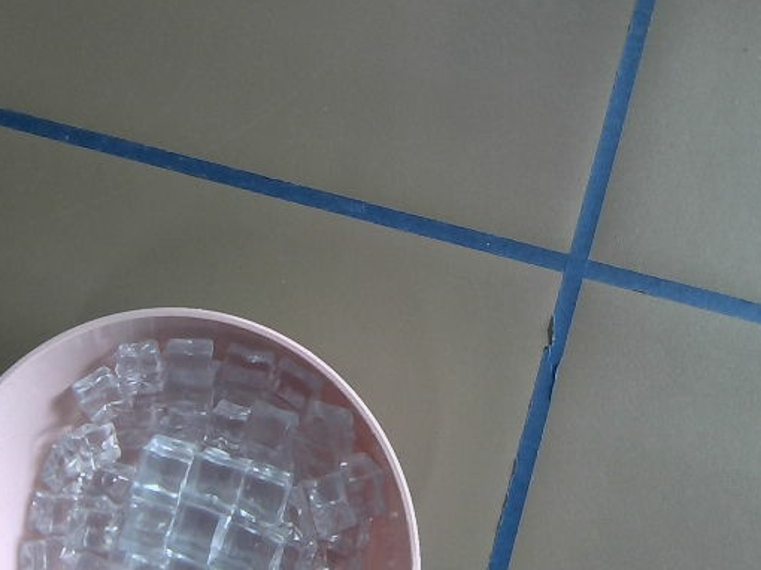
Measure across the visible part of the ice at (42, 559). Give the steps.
Physical span ≈ 2.1 cm
Edge pixels: (19, 563), (62, 557)
Span in the image = √((62 - 19)² + (563 - 557)²) = 43 px
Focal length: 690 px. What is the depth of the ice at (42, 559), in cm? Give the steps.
Distance from the camera = focal length × physical span / span in the image = 690 × 2.1 / 43 = 33.7 cm
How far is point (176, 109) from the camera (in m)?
0.385
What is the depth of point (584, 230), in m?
0.368
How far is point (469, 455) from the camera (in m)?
0.364
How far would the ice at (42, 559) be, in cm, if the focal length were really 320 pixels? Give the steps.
Distance from the camera = focal length × physical span / span in the image = 320 × 2.1 / 43 = 15.6 cm
